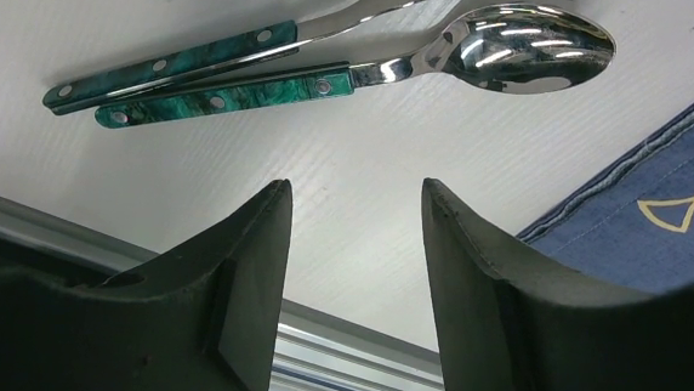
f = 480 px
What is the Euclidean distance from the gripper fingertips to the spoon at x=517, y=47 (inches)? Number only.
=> 3.2
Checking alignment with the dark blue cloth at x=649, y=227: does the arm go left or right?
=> right
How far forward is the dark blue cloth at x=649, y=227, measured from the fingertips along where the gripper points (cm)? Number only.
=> 5.0
